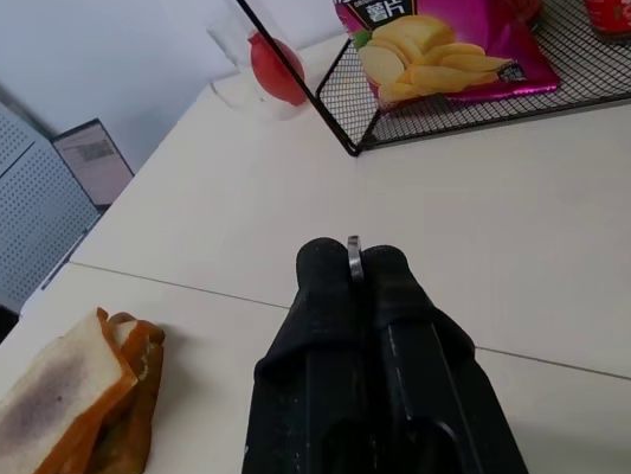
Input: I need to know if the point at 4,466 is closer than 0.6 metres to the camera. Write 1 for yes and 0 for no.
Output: 1
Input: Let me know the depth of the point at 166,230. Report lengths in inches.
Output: about 21.3 inches
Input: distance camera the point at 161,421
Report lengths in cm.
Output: about 32.6 centimetres
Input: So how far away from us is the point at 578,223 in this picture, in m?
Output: about 0.237 metres
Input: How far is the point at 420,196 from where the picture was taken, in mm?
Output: about 318 millimetres
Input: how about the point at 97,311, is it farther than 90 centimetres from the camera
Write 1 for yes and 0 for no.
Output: 0
